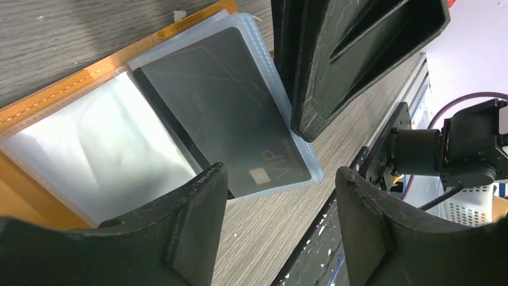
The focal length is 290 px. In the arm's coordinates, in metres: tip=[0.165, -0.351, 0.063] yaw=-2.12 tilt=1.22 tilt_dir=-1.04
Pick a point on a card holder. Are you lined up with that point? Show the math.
Card holder: pixel (40, 120)
Where the gripper would land if lowered straight down: (280, 171)
Error right in the picture ≈ -0.090 m
Error up in the picture ≈ 0.019 m
Picture right, in the arm's axes = (cos(yaw), sin(yaw)) = (cos(-2.12), sin(-2.12)) = (-0.522, -0.853)
Picture up, in the arm's axes = (-sin(yaw), cos(yaw)) = (0.853, -0.522)
Move = error right × picture right + error up × picture up = -0.090 × (-0.522, -0.853) + 0.019 × (0.853, -0.522) = (0.063, 0.067) m
Target = tip + move = (0.165, -0.351) + (0.063, 0.067) = (0.228, -0.284) m
Distance to move = √(0.063² + 0.067²) = 0.092 m
Lined up (within 0.02 m)? 0.092 ≥ 0.02, so no
